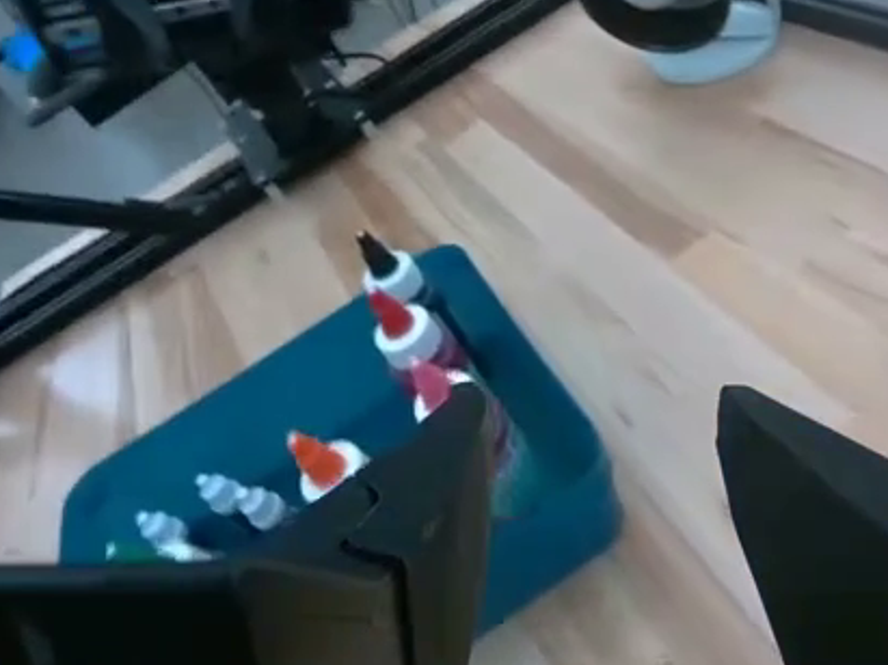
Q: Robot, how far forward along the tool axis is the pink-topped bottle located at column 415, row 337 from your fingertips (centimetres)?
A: 18.7
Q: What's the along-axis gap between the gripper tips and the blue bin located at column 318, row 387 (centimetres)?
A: 26.9
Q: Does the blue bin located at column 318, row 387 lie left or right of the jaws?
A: left
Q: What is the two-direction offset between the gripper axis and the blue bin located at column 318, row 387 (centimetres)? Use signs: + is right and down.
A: [-14.2, 14.2]
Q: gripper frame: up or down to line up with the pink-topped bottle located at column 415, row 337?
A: down
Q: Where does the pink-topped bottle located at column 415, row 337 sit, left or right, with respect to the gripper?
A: left
